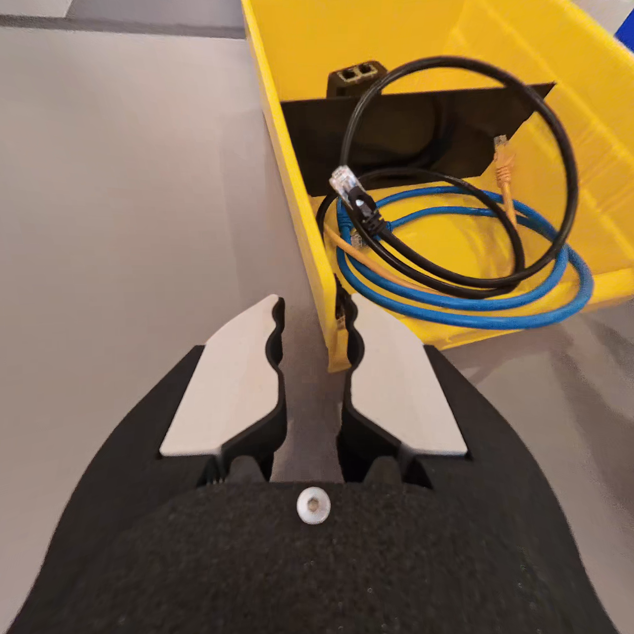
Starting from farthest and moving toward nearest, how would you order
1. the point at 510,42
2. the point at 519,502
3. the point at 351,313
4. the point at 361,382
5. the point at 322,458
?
1. the point at 510,42
2. the point at 322,458
3. the point at 351,313
4. the point at 361,382
5. the point at 519,502

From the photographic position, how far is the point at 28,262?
192 millimetres

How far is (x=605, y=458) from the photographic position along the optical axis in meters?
0.169

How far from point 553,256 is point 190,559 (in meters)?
0.215

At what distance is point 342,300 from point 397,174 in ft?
0.490

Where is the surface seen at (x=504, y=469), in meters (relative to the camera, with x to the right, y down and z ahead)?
(0.041, 0.033, 0.058)

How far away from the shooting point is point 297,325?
189mm

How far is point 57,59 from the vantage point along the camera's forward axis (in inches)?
11.07

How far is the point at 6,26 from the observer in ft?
0.972

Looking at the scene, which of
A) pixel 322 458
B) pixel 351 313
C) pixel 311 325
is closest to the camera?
pixel 351 313

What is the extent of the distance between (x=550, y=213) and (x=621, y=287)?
7.6cm

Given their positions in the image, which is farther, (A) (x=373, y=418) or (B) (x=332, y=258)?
(B) (x=332, y=258)

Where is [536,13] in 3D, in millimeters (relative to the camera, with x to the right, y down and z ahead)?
(159, -219, 194)

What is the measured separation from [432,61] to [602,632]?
0.242 metres

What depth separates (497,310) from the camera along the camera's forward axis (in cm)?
13.9

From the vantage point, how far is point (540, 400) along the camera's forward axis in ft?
0.592

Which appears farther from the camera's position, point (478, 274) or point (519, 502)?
point (478, 274)

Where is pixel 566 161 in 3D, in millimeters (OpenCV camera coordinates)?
(153, -96, 165)

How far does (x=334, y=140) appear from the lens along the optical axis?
7.55 inches

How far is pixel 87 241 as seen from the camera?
202 millimetres

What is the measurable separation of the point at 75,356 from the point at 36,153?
0.637ft

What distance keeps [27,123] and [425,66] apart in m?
0.335
